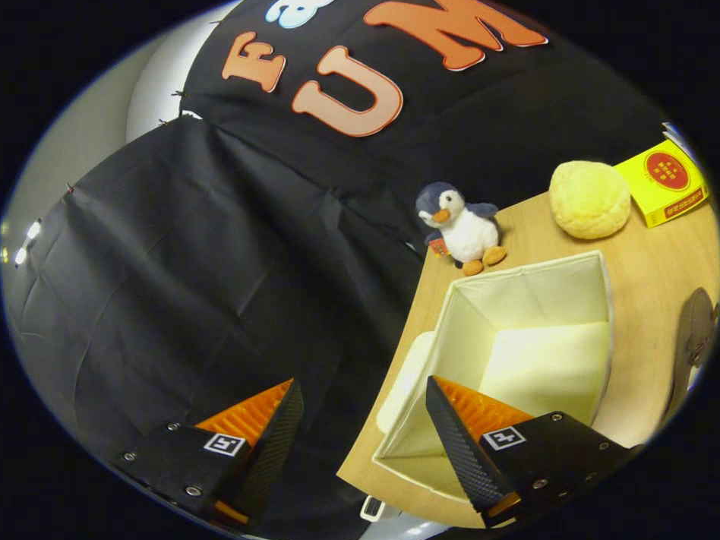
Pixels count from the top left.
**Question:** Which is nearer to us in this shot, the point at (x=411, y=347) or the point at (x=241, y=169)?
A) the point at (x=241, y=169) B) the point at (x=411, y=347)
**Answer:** B) the point at (x=411, y=347)

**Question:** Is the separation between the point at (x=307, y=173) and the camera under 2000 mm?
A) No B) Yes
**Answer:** B) Yes

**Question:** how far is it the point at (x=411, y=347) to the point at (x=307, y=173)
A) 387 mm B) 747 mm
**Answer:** B) 747 mm

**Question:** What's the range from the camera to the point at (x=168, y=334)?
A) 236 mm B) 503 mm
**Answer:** B) 503 mm

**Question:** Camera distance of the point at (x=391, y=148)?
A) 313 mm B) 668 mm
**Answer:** B) 668 mm

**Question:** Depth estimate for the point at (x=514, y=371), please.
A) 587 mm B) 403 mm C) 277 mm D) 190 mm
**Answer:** C) 277 mm

